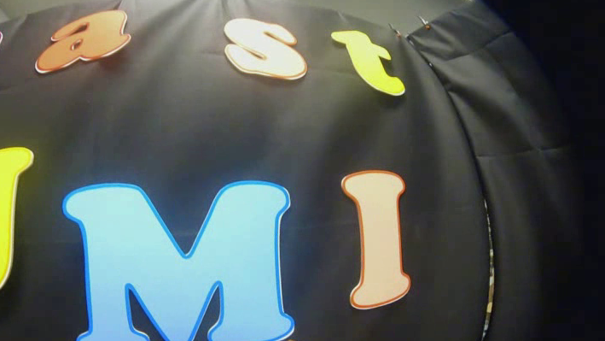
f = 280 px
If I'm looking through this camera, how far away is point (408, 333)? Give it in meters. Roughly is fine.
0.45 m
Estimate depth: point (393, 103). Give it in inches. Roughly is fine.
25 in
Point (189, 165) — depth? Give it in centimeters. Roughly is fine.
36 cm
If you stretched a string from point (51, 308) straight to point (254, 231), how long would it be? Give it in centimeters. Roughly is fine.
33 cm
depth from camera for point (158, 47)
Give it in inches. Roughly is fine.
17 in
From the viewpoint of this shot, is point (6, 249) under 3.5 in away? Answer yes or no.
no
